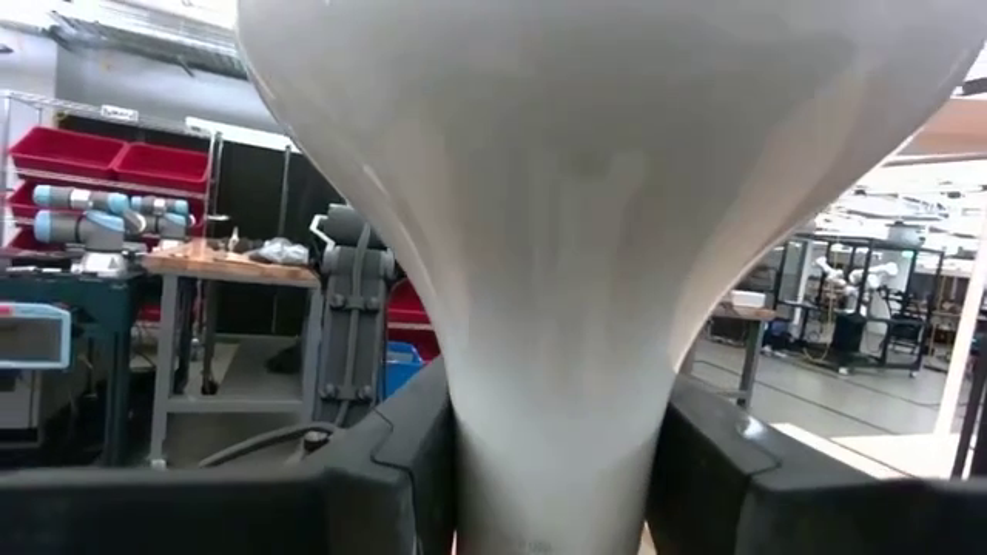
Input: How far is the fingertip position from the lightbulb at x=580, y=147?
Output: 64 mm
